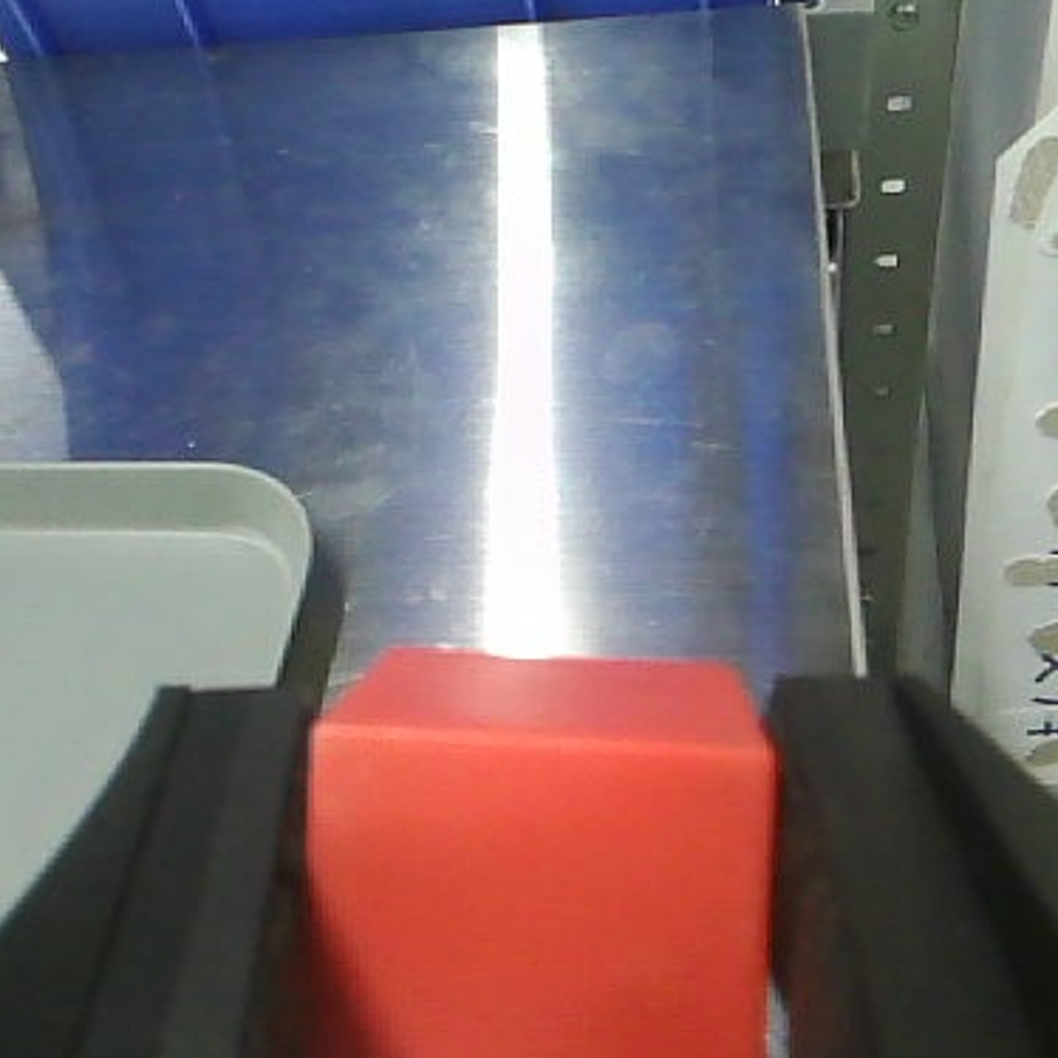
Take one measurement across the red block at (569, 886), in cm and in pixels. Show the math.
True span ≈ 3.2 cm
Edge pixels: (309, 884), (767, 889)
Apparent span = √((767 - 309)² + (889 - 884)²) = 458 px
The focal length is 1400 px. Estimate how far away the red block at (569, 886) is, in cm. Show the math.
Distance = focal length · true span / apparent span = 1400 · 3.2 / 458 = 9.8 cm
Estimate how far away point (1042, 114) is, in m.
0.747
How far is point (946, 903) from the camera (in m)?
0.089
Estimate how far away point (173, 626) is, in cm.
33.9
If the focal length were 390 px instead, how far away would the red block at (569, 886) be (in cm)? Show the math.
Distance = focal length · true span / apparent span = 390 · 3.2 / 458 = 2.7 cm
